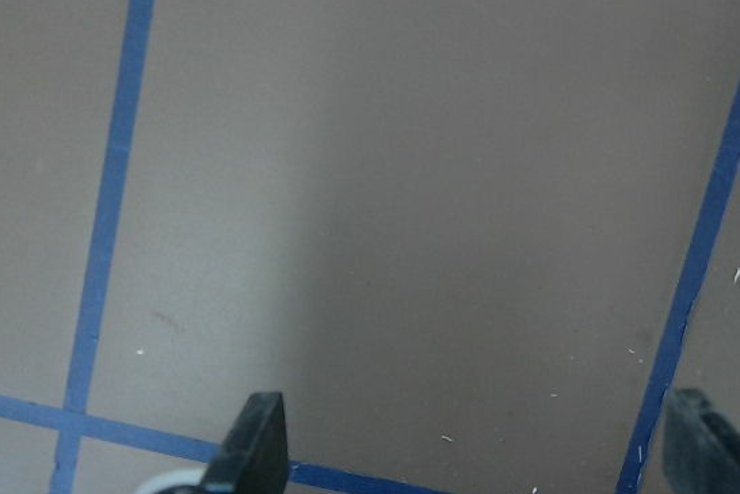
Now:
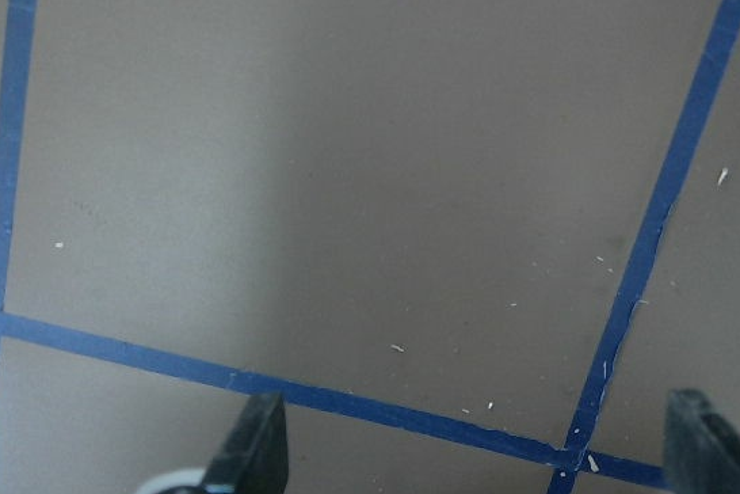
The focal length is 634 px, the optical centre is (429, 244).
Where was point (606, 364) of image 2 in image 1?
[641, 448]
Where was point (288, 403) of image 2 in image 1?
[344, 493]
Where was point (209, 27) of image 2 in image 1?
[279, 159]
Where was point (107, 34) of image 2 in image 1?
[190, 167]
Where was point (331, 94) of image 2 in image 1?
[386, 213]
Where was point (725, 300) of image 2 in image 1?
out of view
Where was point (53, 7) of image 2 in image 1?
[143, 145]
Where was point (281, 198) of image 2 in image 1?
[341, 305]
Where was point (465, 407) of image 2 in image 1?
[511, 493]
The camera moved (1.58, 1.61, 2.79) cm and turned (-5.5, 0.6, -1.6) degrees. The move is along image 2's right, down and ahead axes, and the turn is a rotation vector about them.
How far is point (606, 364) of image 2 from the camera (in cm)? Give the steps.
In image 1: (641, 448)
Lens distortion: small
Corrected for the turn = (641, 448) rotated by (5.5, -0.6, 1.6) degrees = (623, 388)
Shift in y = 388 - 364 = 24 px
Pixels from centre = 388 - 244 = 144 px
Depth = (focal length * move down - pixels from centre * move ahead) / shift = (634 * 1.61 - 144 * 2.79) / 24 = (1020.74 - 401.76) / 24 = 618.98 / 24 = 25.8 cm
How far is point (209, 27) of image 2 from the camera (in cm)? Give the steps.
In image 1: (279, 159)
Lens distortion: small
Corrected for the turn = (279, 159) rotated by (5.5, -0.6, 1.6) degrees = (273, 91)
Shift in x = 273 - 209 = 64 px
Pixels from centre = 273 - 429 = -156 px
Depth = (focal length * move right - pixels from centre * move ahead) / shift = (634 * 1.58 - (-156) * 2.79) / 64 = (1001.72 - (-435.24)) / 64 = 1436.96 / 64 = 22.5 cm
